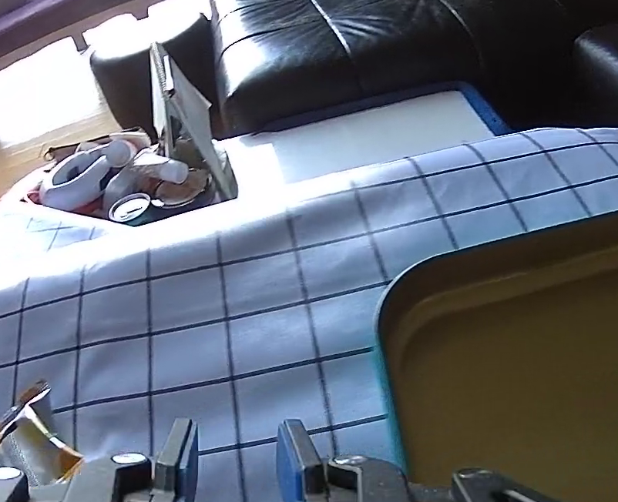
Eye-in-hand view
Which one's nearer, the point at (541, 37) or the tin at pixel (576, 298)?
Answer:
The tin at pixel (576, 298)
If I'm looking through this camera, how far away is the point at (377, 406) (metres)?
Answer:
0.239 metres
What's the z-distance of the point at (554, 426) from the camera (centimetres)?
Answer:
21.4 centimetres
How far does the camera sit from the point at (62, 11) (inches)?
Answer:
78.9 inches
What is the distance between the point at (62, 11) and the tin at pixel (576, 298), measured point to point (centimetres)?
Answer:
228.6 centimetres
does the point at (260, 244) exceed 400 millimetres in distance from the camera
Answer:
No
